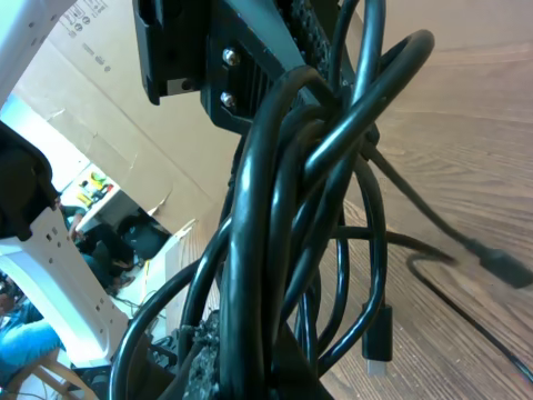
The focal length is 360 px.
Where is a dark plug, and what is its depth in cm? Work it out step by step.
Location: (508, 268)
Endpoints: (468, 242), (531, 284)
Size in pixels = √((531 - 468)² + (284 - 242)²) = 76 px
Actual size ≈ 7.4 cm
Depth = focal length · actual size / size in pixels = 360 · 7.4 / 76 = 35.1 cm
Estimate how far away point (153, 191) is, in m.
0.98
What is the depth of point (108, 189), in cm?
366.2
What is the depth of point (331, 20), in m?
0.14
